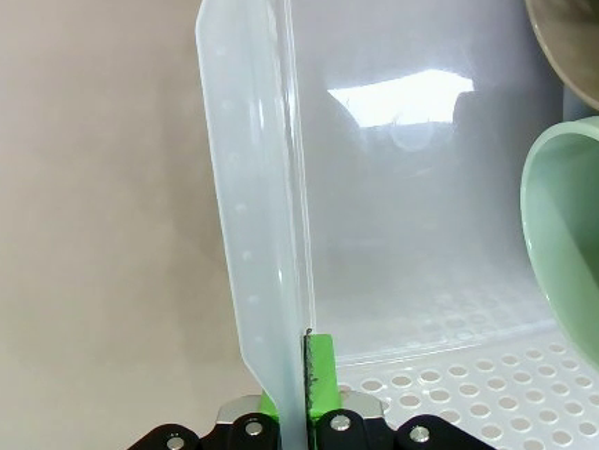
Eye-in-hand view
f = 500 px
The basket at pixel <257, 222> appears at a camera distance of 9.7 centimetres.
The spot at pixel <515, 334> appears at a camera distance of 22.7 centimetres.
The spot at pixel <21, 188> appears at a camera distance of 16.9 centimetres.
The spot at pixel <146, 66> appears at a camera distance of 16.4 centimetres.
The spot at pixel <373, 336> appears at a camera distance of 21.8 centimetres.
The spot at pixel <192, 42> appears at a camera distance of 16.5 centimetres.
